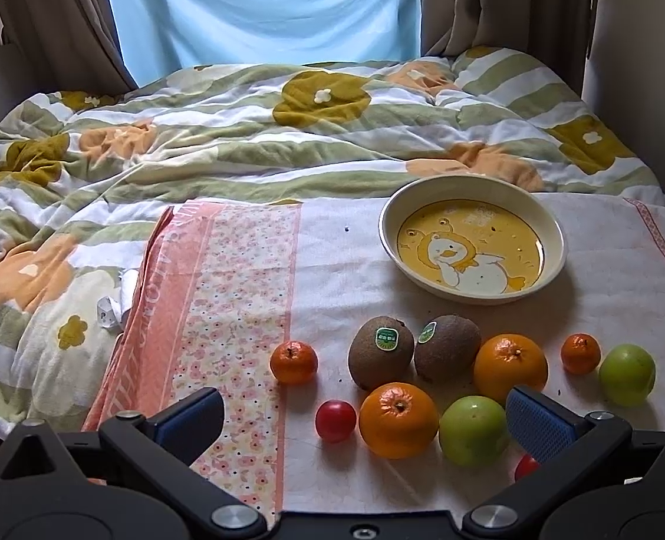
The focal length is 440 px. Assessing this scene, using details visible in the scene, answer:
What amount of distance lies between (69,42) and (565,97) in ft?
5.536

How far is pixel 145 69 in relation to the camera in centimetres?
154.9

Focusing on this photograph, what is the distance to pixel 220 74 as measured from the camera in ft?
4.159

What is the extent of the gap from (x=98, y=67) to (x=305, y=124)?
38.53 inches

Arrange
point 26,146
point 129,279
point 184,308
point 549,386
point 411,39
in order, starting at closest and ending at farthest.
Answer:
point 549,386 → point 184,308 → point 129,279 → point 26,146 → point 411,39

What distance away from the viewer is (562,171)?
85.4 cm

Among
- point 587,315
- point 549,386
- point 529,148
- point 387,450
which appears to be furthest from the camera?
point 529,148

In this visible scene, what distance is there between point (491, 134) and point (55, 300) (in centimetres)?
100.2

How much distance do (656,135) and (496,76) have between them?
51.6cm

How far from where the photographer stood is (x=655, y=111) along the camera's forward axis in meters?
0.961

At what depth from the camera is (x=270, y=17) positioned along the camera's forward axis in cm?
144.6

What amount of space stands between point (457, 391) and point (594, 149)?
2.791 feet

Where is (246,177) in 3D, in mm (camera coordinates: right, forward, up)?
(-191, 950, 205)

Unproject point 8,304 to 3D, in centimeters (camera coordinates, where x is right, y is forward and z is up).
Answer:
(-63.6, 68.6, -5.7)

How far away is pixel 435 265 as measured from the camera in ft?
1.463

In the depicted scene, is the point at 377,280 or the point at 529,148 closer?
the point at 377,280

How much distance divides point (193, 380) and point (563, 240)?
1.297 feet

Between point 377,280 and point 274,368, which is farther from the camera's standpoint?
point 377,280

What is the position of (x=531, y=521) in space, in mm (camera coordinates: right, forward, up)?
(31, 56, -40)

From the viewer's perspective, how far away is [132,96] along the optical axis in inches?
55.40

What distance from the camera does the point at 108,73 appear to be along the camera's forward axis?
1.405 metres

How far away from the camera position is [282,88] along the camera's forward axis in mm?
1155

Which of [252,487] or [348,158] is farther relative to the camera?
[348,158]
